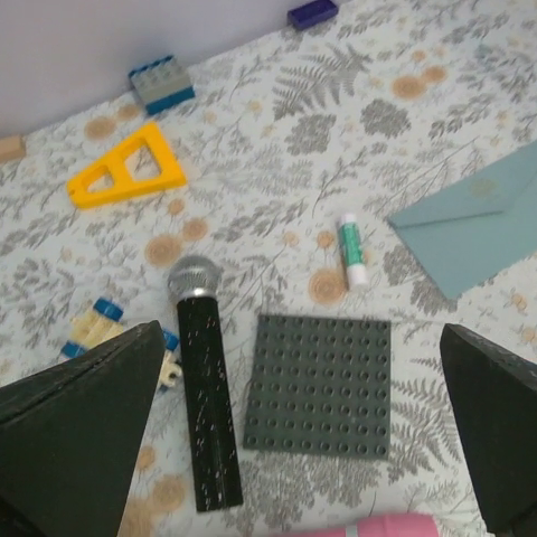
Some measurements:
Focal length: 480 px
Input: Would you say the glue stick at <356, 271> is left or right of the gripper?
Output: right
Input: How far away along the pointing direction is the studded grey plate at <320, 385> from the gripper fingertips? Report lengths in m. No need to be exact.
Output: 0.12
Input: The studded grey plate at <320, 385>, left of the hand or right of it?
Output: right
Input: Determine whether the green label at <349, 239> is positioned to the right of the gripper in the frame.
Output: yes
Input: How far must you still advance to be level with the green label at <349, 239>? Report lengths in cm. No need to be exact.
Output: 26
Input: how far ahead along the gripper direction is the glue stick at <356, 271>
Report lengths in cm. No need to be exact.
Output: 23
